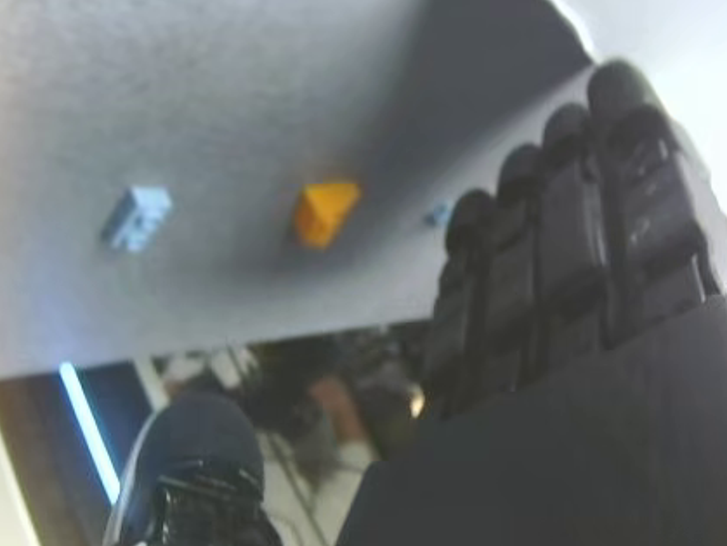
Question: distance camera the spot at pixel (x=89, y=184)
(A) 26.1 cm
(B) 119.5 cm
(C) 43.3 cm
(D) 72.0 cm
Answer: (A) 26.1 cm

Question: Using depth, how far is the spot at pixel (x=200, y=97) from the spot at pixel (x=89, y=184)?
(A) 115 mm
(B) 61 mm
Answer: (B) 61 mm

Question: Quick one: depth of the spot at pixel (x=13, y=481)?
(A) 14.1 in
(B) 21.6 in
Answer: (B) 21.6 in

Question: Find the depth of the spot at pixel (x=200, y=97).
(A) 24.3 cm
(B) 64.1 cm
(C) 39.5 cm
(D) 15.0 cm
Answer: (A) 24.3 cm

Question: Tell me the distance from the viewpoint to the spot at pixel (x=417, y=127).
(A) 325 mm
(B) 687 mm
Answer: (A) 325 mm

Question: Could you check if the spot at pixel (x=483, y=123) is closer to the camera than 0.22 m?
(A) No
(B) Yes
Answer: (A) No

